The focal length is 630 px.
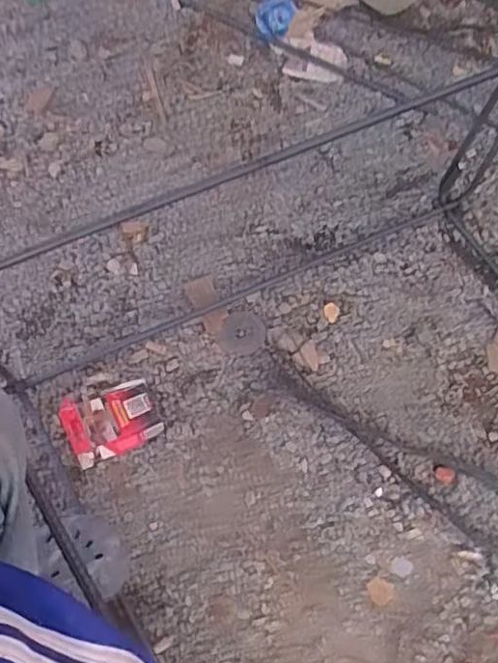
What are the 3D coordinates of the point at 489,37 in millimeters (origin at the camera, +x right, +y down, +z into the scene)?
(427, -522, 1126)

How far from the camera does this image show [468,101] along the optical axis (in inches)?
42.02

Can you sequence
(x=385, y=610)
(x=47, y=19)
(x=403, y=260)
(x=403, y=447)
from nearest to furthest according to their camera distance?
(x=385, y=610)
(x=403, y=447)
(x=403, y=260)
(x=47, y=19)

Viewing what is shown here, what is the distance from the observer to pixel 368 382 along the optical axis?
835 millimetres

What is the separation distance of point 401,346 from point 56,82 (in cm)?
67.6

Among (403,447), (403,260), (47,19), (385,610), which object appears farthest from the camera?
(47,19)

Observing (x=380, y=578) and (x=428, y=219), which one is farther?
(x=428, y=219)

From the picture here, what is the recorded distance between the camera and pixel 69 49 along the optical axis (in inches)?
40.84

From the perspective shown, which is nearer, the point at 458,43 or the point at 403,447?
the point at 403,447

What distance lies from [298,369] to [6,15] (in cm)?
75.4

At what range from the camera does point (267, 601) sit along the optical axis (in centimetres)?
70.7

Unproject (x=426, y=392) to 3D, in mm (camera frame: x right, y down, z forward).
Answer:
(237, 82, 832)

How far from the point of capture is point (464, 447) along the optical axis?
31.45 inches

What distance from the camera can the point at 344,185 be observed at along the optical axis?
0.976 metres

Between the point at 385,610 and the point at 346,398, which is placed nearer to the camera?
the point at 385,610

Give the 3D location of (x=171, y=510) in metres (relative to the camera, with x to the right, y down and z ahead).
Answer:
(-0.093, 0.214, 0.747)

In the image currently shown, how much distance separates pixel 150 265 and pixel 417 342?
0.384 meters

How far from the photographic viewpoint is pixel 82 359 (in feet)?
2.662

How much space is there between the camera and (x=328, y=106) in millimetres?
1042

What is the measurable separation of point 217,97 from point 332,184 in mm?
239

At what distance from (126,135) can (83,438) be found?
1.577 feet

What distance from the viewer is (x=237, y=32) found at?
109.9 cm

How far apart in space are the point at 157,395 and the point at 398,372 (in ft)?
1.058
